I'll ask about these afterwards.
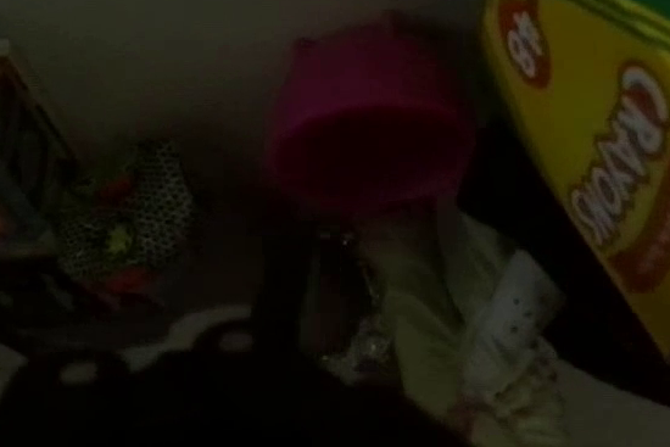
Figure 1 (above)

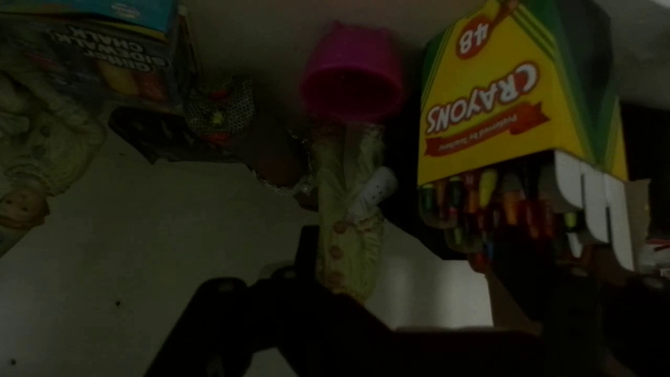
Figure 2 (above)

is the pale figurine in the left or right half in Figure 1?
right
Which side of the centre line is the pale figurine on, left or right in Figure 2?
left
